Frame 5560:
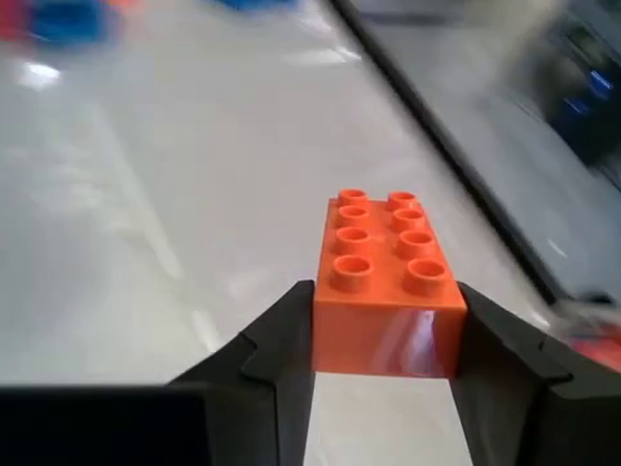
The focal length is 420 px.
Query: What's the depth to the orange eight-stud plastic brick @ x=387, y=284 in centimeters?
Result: 9.6 centimetres
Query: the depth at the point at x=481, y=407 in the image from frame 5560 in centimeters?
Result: 7.9 centimetres
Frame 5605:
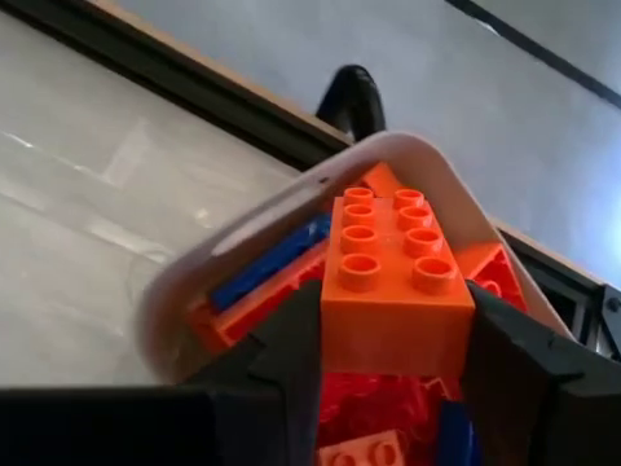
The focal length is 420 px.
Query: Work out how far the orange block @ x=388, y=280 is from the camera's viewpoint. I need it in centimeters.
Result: 9.6 centimetres
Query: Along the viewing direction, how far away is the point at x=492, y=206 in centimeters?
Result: 130.1 centimetres
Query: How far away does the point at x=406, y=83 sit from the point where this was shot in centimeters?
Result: 133.1 centimetres
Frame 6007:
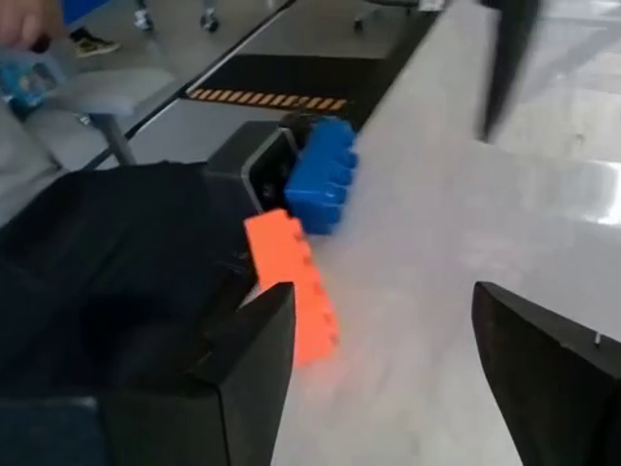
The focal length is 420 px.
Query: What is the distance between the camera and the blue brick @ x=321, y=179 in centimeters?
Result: 22.0 centimetres
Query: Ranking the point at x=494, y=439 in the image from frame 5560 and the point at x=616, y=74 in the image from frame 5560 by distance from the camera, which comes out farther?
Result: The point at x=616, y=74 in the image from frame 5560
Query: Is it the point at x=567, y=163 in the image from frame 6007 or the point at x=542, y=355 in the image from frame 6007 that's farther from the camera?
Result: The point at x=567, y=163 in the image from frame 6007
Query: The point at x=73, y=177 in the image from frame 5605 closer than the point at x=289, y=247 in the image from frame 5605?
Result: No
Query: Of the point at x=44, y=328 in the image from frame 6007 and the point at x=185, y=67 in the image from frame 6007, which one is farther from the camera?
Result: The point at x=185, y=67 in the image from frame 6007
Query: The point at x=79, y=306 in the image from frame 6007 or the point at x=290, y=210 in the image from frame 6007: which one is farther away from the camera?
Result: The point at x=79, y=306 in the image from frame 6007
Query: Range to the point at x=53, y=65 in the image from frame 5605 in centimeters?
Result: 22.9 centimetres
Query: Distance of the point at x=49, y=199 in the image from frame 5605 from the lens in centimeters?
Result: 21.4 centimetres
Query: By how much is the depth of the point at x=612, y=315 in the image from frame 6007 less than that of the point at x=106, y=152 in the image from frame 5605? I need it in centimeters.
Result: 5.6 centimetres
